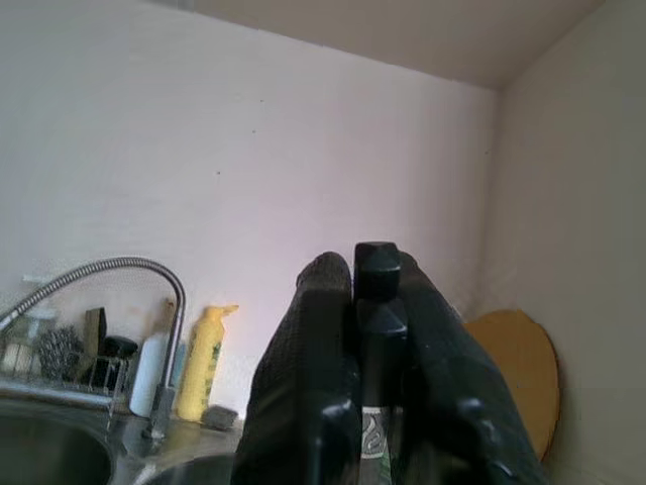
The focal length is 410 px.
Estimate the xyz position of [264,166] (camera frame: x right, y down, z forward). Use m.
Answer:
(-0.113, -0.141, 0.800)

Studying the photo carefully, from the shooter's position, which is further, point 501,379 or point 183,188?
point 183,188

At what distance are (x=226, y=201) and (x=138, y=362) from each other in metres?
0.316

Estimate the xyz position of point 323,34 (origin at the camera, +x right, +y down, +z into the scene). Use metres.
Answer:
(0.002, -0.415, 0.830)

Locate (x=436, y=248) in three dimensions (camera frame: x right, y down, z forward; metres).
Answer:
(0.228, 0.020, 0.814)

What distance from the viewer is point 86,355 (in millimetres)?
626

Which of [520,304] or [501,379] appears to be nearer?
[501,379]

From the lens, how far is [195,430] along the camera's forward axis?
2.101 feet

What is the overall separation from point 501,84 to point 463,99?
0.084 m

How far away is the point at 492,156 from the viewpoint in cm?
85.6

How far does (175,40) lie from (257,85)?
19.9 cm

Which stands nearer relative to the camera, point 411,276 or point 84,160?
point 411,276

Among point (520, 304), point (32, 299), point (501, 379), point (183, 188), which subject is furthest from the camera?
point (183, 188)

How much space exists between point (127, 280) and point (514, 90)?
84.5cm

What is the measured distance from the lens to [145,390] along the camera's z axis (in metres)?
0.640

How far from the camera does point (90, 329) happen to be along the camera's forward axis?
2.047ft

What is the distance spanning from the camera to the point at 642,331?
419mm

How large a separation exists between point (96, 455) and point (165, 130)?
0.569 metres

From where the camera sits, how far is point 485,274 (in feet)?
2.645

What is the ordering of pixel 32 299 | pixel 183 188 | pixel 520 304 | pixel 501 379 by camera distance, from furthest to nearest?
pixel 183 188 > pixel 520 304 > pixel 32 299 > pixel 501 379

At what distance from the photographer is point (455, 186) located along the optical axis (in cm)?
83.7

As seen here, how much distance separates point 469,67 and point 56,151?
845 millimetres

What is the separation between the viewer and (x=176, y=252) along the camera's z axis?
0.741 metres
